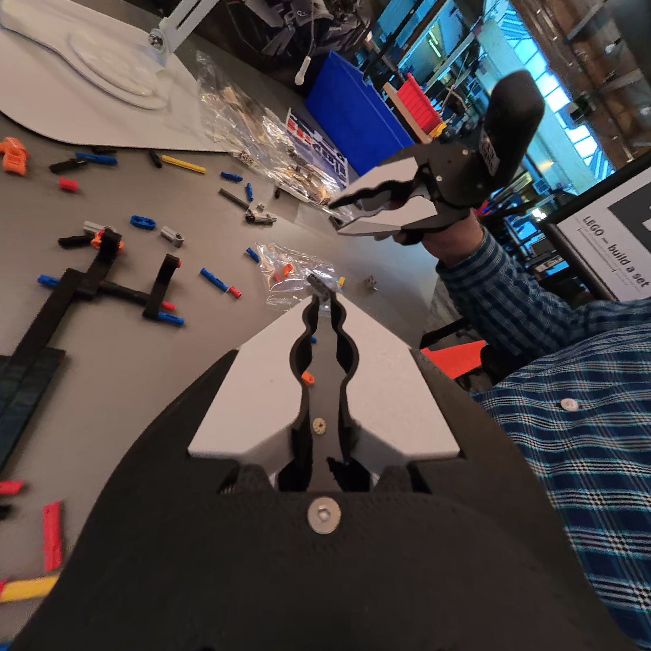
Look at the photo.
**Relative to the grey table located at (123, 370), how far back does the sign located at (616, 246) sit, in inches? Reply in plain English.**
Depth difference is 13.3 inches.

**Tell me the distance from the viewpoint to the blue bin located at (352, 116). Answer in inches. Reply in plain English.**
It's about 21.8 inches away.

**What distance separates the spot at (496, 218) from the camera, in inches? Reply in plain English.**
Depth: 157.4 inches.

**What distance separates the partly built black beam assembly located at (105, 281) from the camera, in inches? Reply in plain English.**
About 6.4 inches.

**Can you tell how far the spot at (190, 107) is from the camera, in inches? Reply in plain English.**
12.0 inches.

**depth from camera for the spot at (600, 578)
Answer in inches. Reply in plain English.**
Maybe 5.7 inches.

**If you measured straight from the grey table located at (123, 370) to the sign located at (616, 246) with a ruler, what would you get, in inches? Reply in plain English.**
I'd say 29.2 inches.

